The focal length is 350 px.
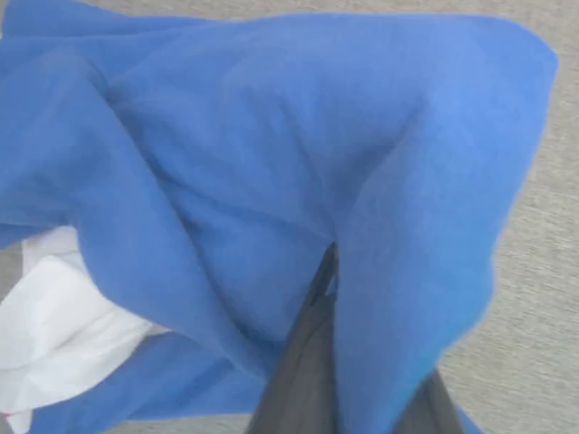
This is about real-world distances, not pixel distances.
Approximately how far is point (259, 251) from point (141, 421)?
0.094 m

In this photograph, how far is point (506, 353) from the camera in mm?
141

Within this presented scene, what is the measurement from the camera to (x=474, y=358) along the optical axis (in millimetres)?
142

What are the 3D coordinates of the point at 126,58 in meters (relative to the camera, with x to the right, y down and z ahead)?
(-0.066, -0.065, 0.152)

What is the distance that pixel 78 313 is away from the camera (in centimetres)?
13.9

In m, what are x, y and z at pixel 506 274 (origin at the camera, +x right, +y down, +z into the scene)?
(0.096, 0.026, 0.143)

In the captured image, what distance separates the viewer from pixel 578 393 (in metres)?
0.138

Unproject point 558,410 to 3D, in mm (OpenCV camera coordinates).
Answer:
(120, 88, 138)

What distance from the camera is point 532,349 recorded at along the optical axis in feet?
0.461

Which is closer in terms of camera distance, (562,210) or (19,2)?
(562,210)

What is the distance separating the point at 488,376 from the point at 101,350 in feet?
0.520

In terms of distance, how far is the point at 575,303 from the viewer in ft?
0.457

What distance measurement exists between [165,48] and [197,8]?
36mm

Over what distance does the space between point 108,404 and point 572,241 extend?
8.32 inches

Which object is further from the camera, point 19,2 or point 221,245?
point 19,2

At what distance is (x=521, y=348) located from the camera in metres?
0.141

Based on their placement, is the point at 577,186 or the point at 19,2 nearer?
the point at 577,186

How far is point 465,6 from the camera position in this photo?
15.5 cm

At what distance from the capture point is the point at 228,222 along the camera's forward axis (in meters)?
0.138

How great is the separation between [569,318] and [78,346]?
0.668 feet

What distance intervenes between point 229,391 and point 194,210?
0.249ft
